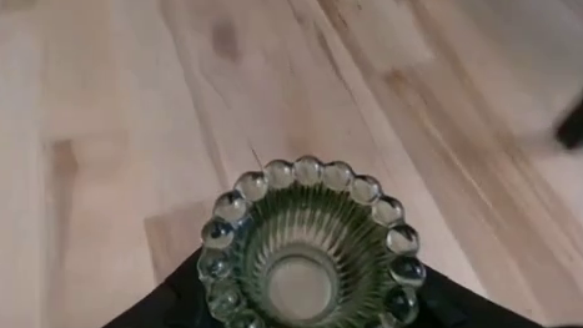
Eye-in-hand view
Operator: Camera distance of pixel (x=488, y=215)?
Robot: Approx. 18.8 cm.
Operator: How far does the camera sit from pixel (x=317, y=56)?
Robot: Approx. 24.1 cm.
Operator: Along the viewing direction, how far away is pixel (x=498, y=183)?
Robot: Approx. 19.5 cm.
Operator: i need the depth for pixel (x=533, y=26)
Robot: Approx. 24.6 cm.
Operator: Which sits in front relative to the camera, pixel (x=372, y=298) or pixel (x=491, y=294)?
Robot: Pixel (x=372, y=298).
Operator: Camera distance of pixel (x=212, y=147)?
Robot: Approx. 21.2 cm.
